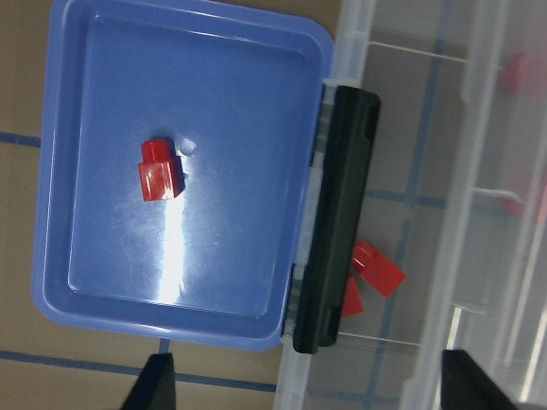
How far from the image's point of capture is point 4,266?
1.549 feet

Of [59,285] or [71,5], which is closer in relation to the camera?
[71,5]

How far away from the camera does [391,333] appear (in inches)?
20.01

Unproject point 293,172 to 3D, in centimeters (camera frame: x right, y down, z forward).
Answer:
(2.1, -3.4, 46.1)

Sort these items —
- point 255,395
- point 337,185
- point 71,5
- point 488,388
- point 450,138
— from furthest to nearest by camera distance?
point 255,395
point 450,138
point 71,5
point 337,185
point 488,388

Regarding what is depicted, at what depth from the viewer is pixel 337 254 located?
0.290 metres

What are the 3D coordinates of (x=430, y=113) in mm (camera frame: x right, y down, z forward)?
(160, -93, 449)

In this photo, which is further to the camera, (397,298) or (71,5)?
(397,298)

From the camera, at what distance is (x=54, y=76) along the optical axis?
393 millimetres

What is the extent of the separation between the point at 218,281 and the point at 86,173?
17.8 cm

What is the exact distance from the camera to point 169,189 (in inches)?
16.87

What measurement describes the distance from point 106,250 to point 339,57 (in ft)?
1.069

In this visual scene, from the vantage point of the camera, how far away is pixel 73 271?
0.477 metres

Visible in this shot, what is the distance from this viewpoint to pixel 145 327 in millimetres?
467

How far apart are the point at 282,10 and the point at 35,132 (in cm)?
27.2

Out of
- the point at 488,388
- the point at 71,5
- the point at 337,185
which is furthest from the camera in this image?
the point at 71,5

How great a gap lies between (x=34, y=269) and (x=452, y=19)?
48.0 cm

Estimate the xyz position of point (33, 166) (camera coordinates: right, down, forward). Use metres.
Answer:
(-0.243, -0.039, 0.447)

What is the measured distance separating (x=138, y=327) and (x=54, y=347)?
0.375ft

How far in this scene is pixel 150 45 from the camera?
42.5 cm

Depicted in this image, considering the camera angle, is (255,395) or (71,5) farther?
(255,395)

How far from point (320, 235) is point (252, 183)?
0.184m

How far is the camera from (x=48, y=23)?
1.360 feet
